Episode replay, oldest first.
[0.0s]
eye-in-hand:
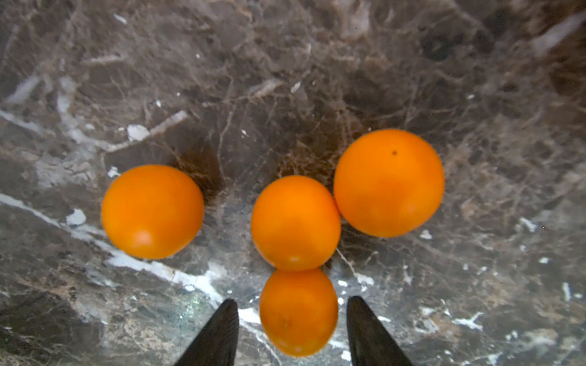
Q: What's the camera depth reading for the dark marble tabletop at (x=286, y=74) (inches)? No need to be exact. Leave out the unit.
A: 3
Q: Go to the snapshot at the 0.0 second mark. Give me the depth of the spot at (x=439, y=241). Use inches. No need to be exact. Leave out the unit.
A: 4
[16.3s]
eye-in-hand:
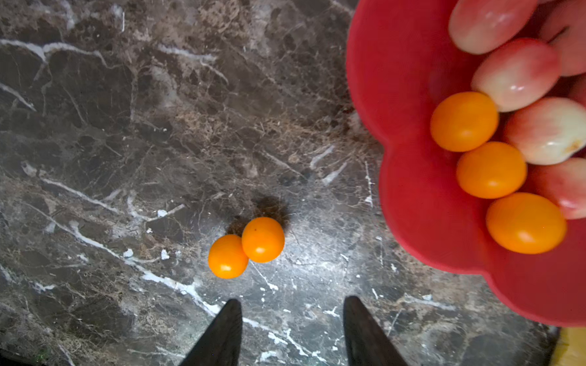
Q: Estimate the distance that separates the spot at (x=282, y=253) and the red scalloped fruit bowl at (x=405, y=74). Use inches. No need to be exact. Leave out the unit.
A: 6
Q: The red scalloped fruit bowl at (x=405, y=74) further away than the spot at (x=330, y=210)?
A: No
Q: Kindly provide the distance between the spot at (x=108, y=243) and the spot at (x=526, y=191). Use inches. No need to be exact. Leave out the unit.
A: 14
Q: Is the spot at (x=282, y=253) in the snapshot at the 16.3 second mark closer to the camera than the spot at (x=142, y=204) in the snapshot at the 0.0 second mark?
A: No
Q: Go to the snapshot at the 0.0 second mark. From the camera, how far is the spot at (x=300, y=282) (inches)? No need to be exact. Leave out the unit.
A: 3
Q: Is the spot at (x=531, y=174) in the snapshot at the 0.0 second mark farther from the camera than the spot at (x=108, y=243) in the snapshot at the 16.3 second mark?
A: No
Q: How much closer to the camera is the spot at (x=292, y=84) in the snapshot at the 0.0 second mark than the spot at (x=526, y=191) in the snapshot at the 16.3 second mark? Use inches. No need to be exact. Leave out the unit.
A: 2
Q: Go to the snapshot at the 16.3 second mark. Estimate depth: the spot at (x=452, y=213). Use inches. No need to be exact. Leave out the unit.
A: 6
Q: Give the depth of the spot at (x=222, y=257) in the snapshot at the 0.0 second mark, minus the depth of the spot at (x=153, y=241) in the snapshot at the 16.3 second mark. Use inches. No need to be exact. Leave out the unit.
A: -4
